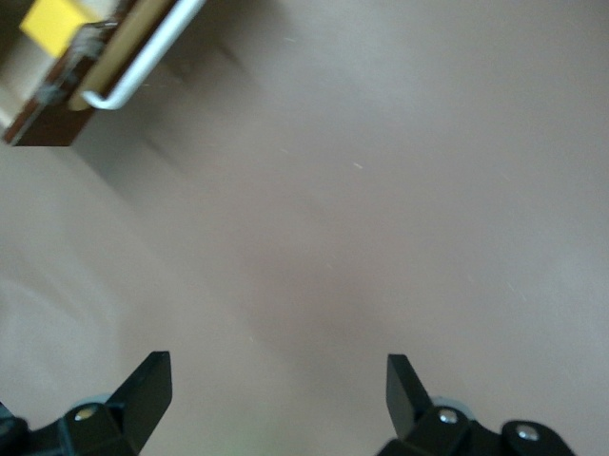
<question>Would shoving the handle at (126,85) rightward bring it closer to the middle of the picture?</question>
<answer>yes</answer>
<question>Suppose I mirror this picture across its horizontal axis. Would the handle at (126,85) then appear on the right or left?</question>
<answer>left</answer>
